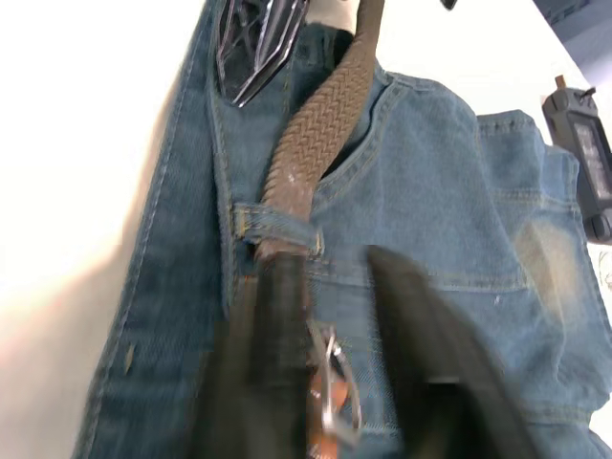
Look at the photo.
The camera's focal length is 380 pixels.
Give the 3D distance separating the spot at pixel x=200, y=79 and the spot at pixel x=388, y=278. About 13.6 centimetres.
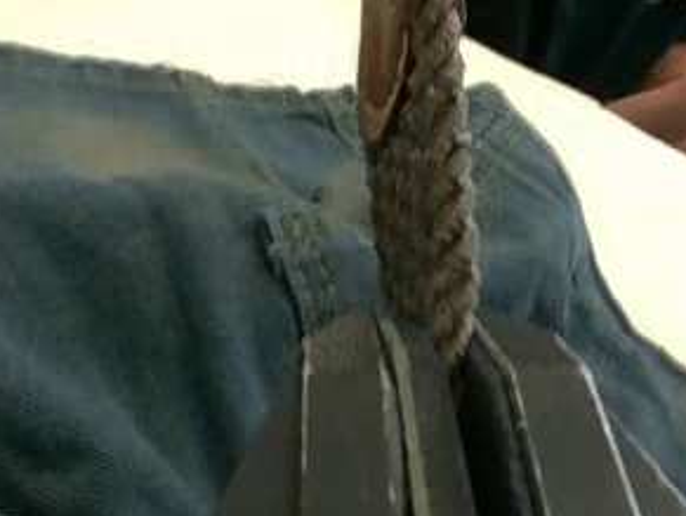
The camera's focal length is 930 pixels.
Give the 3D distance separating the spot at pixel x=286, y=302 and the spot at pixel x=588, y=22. About 82.0 centimetres.
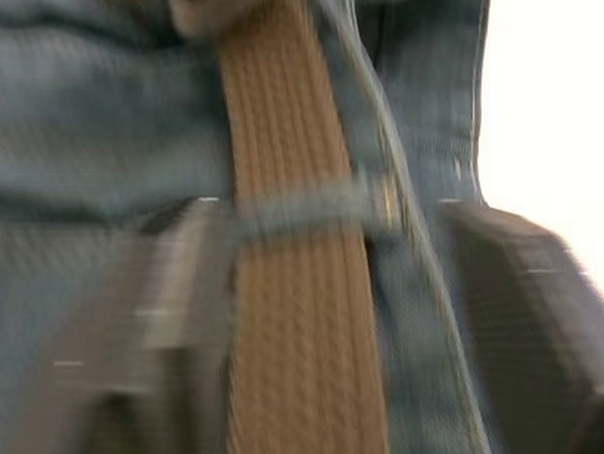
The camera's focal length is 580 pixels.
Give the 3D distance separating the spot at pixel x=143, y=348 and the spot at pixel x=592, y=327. About 4.8 centimetres.
